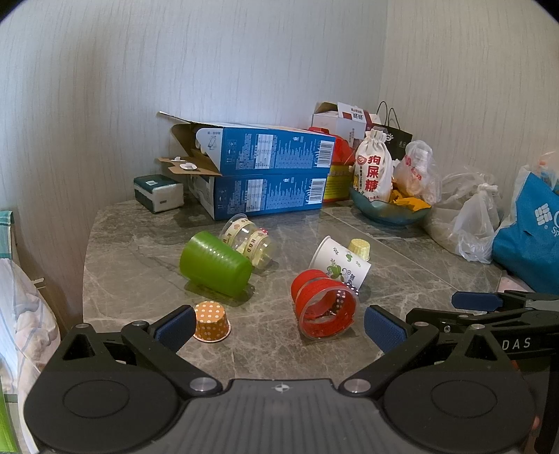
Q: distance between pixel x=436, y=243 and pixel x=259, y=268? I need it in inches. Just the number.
19.5
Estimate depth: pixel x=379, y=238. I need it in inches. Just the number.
23.4
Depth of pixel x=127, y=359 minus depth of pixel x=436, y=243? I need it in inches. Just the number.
-20.9
